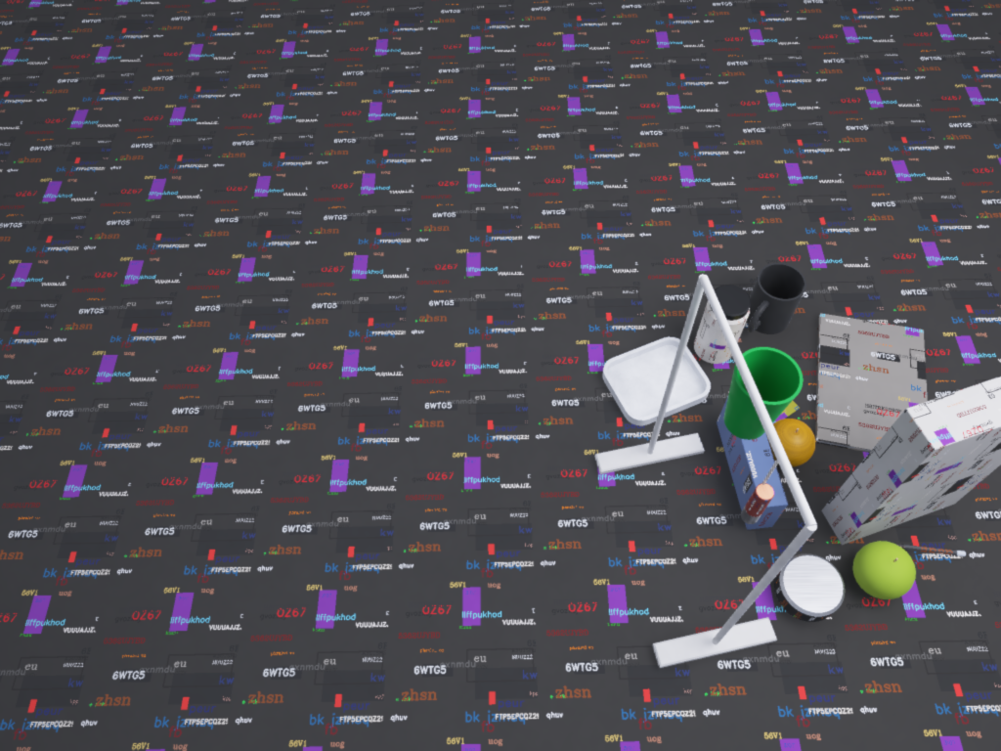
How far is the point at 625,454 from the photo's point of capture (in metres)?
1.22

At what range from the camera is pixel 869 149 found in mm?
1550

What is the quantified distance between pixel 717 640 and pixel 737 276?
0.63m

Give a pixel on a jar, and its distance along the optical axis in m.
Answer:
(710,331), 1.242 m

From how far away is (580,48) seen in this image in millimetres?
1722

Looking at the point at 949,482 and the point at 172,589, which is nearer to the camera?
the point at 949,482

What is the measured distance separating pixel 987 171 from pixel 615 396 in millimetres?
868

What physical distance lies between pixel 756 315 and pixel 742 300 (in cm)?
7.4

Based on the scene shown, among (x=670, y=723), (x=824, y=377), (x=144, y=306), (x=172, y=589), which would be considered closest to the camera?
(x=670, y=723)

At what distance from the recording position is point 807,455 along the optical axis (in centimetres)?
117.0

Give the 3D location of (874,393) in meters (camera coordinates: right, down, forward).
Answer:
(0.578, 0.028, 1.263)

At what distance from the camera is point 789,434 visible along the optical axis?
1168 millimetres

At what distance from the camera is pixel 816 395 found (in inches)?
50.04

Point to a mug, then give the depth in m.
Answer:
(770,308), 1.281 m

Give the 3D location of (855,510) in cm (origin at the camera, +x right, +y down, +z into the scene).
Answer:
(47.2, 18.0, 108.4)

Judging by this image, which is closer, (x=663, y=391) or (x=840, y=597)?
(x=840, y=597)

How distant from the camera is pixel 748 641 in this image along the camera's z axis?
42.13 inches

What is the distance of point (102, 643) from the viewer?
1.10 m

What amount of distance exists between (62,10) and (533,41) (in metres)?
1.06
